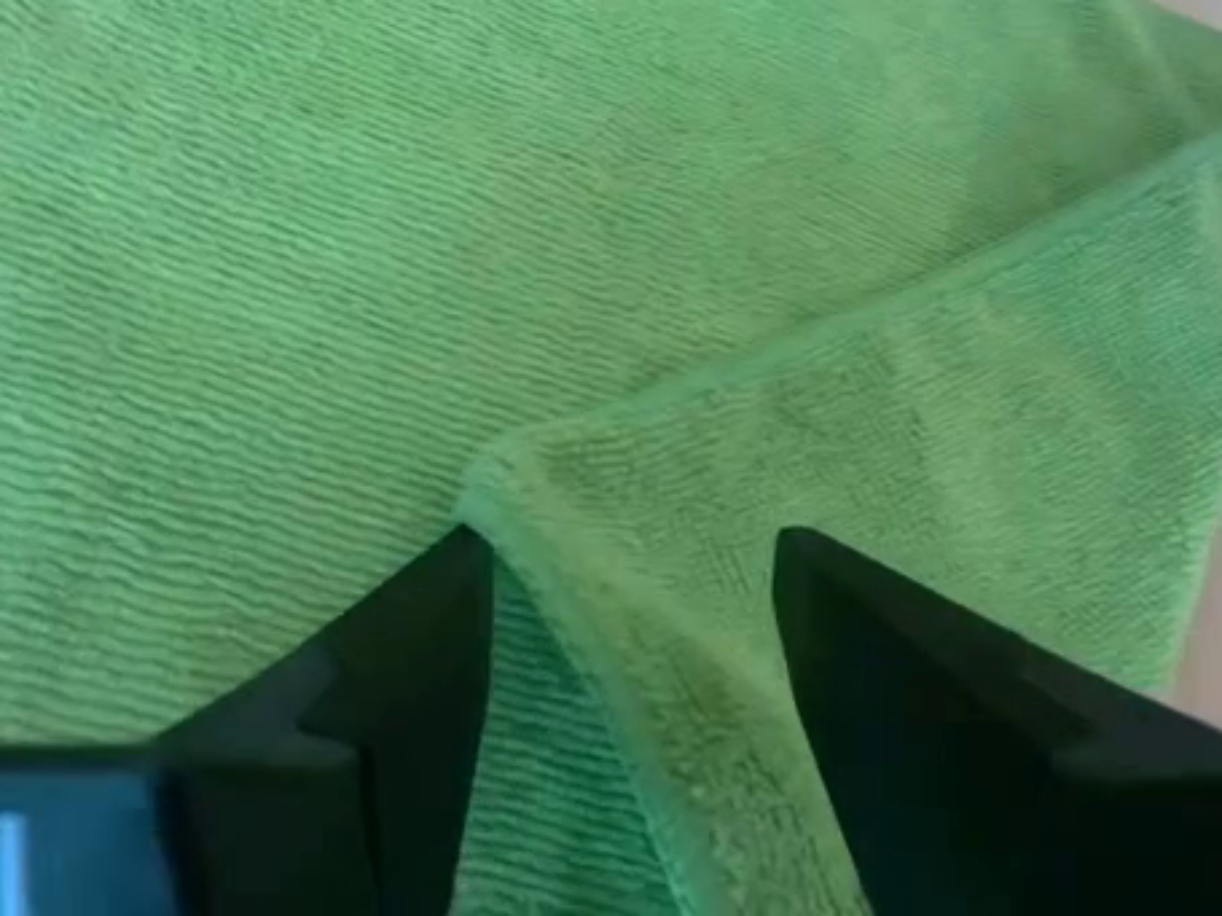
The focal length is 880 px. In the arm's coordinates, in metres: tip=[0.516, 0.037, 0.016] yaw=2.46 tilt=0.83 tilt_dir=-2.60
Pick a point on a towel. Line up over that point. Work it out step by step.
Towel: pixel (210, 245)
Going straight down, the gripper lands at: (599, 589)
Error right in the picture ~ -0.055 m
Error up in the picture ~ 0.047 m
Picture right, in the arm's axes = (cos(yaw), sin(yaw)) = (cos(2.46), sin(2.46)) = (-0.777, 0.630)
Picture up, in the arm's axes = (-sin(yaw), cos(yaw)) = (-0.630, -0.777)
Move = error right * picture right + error up * picture up = -0.055 * (-0.777, 0.630) + 0.047 * (-0.630, -0.777) = (0.013, -0.071) m
New position = tip + move = (0.516, 0.037) + (0.013, -0.071) = (0.529, -0.034) m
Length of the move = sqrt(0.013**2 + (-0.071)**2) = 0.072 m
Lined up before the move (within 0.02 m)? 0.072 >= 0.02, so no
